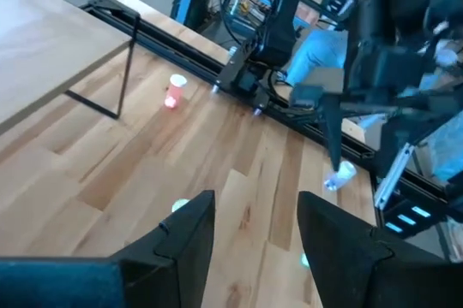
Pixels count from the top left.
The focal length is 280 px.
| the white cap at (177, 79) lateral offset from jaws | left 11.4 cm |
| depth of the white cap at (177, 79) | 48.6 cm |
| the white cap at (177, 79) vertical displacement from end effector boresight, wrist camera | up 1.6 cm |
